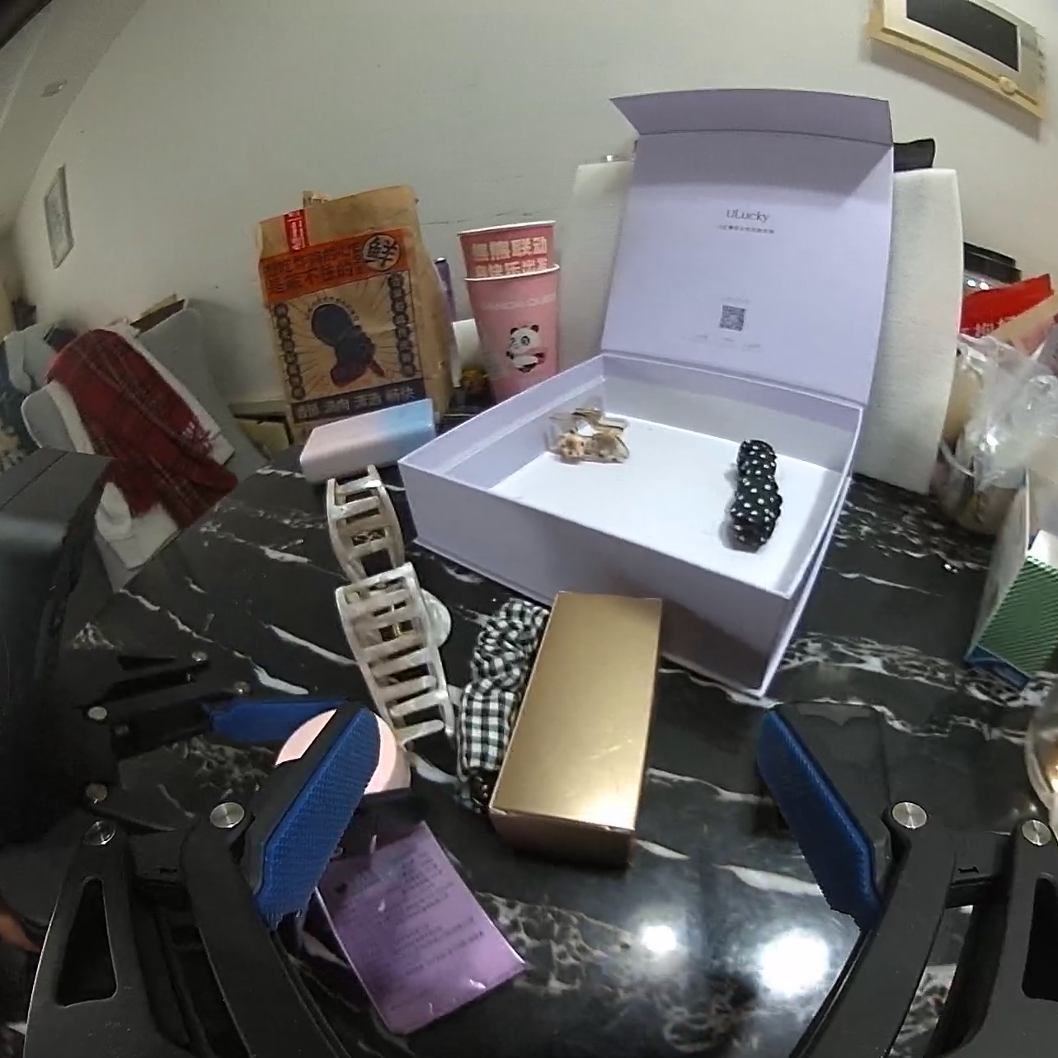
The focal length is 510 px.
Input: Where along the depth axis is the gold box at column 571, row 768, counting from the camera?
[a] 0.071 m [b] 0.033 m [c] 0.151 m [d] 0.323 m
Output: c
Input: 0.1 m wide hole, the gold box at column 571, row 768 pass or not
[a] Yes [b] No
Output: a
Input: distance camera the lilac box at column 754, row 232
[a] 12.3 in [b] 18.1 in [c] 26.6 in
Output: a
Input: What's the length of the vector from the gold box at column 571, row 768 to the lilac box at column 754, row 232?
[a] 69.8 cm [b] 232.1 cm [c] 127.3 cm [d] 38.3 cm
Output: d
